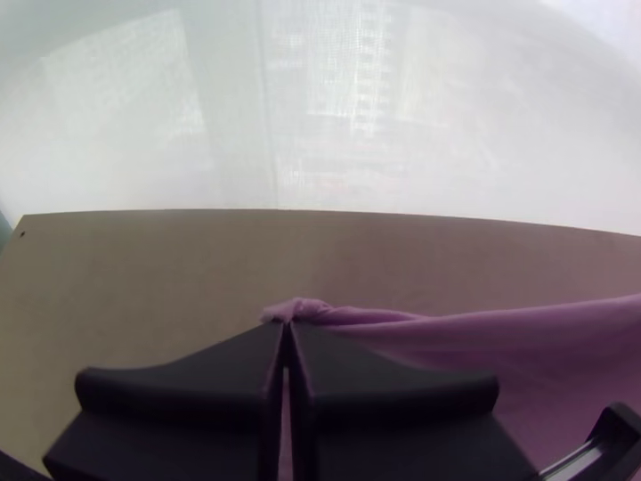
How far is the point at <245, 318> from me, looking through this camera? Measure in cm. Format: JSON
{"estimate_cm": 15.9}
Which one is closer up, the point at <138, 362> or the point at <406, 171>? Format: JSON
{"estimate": "point at <138, 362>"}
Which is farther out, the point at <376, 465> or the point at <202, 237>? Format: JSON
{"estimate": "point at <202, 237>"}
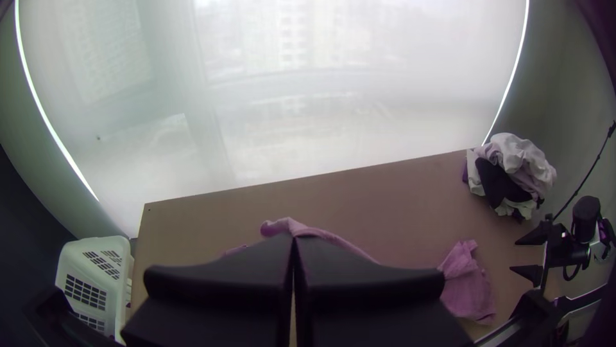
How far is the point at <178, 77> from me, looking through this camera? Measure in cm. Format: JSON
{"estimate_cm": 46.9}
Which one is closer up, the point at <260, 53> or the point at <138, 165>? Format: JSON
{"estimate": "point at <260, 53>"}
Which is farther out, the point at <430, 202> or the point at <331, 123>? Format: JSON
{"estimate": "point at <331, 123>"}
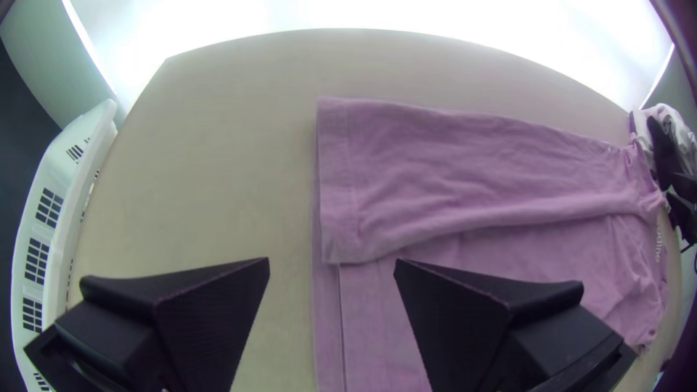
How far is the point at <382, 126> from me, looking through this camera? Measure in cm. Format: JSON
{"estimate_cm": 20.3}
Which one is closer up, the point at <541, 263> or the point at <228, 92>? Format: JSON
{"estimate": "point at <541, 263>"}
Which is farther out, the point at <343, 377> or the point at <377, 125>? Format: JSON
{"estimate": "point at <377, 125>"}
